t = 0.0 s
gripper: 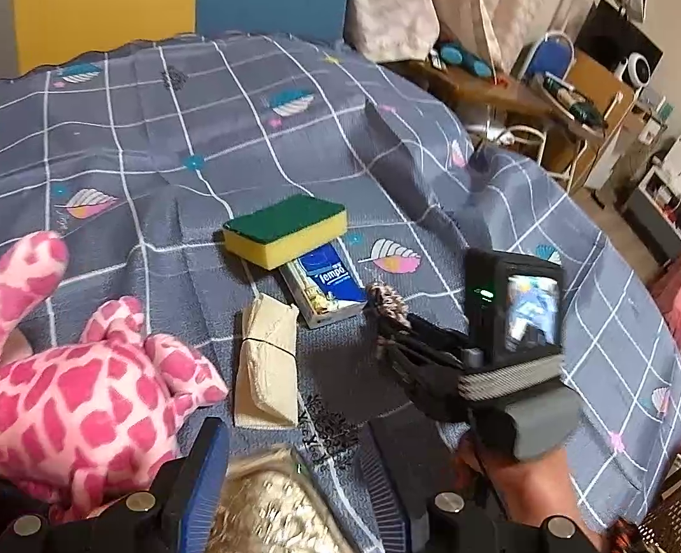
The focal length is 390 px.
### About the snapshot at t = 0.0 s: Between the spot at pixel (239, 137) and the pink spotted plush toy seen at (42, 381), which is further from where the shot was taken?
The spot at pixel (239, 137)

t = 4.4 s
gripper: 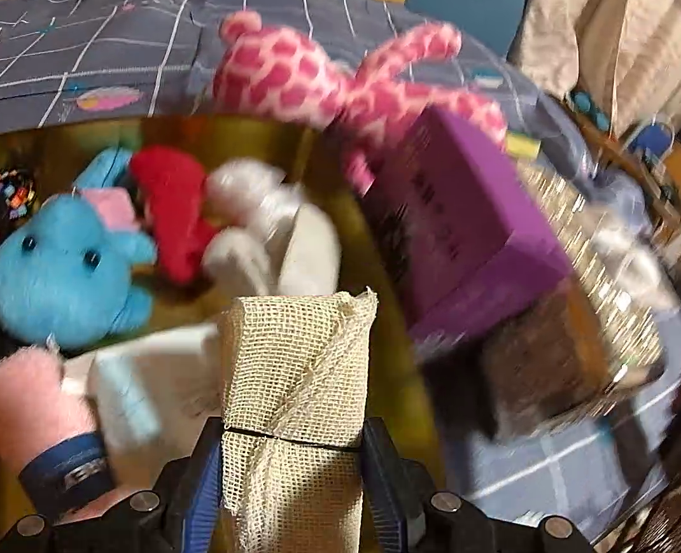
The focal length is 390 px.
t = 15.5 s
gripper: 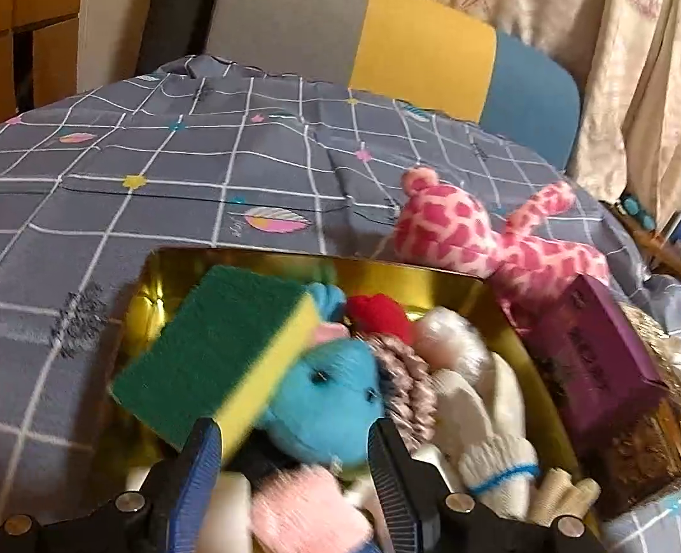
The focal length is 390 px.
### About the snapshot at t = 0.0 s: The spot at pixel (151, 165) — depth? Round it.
46 cm

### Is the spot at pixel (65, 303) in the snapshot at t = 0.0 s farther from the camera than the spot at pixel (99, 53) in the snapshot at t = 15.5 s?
Nope

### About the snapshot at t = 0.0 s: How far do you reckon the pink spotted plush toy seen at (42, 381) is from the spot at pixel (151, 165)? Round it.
39 cm

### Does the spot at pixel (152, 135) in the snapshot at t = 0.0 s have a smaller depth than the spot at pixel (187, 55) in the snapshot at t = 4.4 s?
Nope

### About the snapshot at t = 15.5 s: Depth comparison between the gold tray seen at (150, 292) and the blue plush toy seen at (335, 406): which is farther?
The gold tray

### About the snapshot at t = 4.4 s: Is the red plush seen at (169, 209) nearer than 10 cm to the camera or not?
Nope

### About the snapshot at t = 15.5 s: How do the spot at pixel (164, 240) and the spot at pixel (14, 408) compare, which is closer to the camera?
The spot at pixel (14, 408)

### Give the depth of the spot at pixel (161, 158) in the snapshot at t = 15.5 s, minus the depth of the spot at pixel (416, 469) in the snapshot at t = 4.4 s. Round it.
36 cm

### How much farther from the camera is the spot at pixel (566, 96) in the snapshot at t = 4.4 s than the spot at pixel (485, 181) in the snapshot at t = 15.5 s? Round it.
28 cm

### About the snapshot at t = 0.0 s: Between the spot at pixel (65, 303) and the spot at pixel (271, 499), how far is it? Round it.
25 cm

